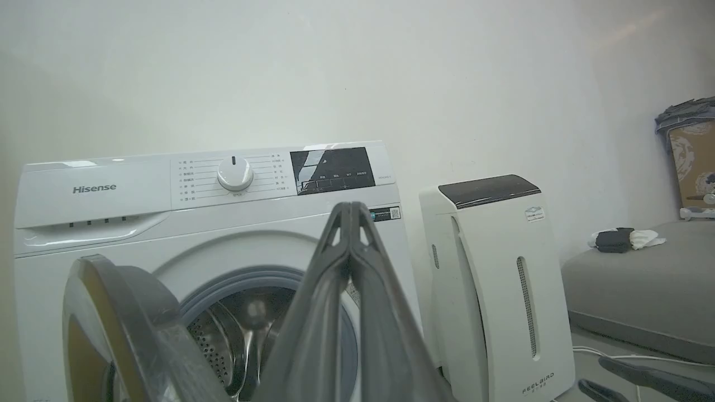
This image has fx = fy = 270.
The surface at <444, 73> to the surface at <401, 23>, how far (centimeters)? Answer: 28.8 cm
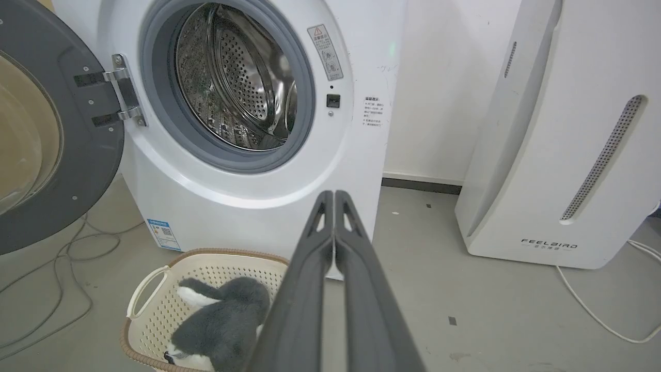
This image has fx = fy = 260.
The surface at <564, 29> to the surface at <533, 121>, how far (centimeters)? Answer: 16.9 cm
